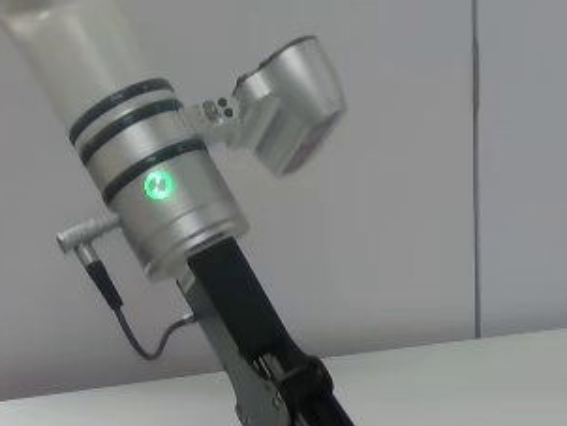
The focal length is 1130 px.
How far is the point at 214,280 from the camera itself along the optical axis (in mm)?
512

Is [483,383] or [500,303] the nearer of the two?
[483,383]

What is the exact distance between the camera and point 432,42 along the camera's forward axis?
0.853m

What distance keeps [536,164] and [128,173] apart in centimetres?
45.5

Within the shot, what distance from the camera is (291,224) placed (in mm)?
871

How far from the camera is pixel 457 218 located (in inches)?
35.11

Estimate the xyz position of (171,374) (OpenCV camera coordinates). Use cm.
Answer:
(-8.7, 12.6, 87.9)

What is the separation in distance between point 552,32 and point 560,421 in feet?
0.997

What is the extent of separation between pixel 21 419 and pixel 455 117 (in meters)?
0.390

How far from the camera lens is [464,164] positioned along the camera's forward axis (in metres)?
0.882

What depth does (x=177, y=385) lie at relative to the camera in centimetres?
83.8

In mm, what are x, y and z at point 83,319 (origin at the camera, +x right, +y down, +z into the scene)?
(-152, 82, 862)

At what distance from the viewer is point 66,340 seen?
2.833 ft

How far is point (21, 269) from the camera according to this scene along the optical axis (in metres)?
0.847

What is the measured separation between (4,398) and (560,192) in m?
0.461

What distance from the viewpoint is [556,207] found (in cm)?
90.3

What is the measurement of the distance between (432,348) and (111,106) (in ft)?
1.407

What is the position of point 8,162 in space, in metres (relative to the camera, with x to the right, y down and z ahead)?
(-0.199, -0.036, 0.827)

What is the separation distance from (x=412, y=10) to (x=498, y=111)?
0.341 ft
